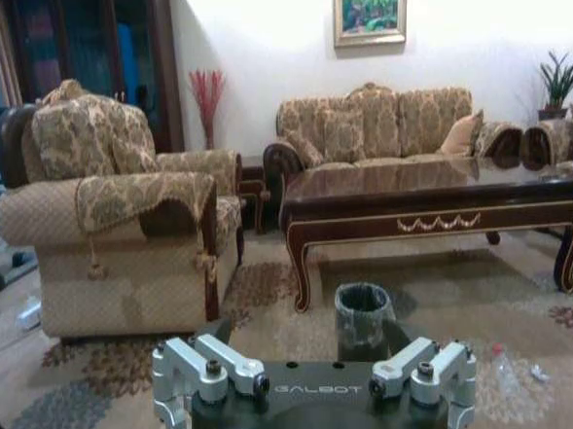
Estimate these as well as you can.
> Would you say the point at x=251, y=74 is behind the point at x=526, y=220, depth-wise, from the camera's view? Return a boolean.
true
> Check which of the point at x=27, y=264 and the point at x=486, y=4 is farther from the camera.
the point at x=486, y=4
> What distance separates the point at x=96, y=198 from the camera?
4.6 feet
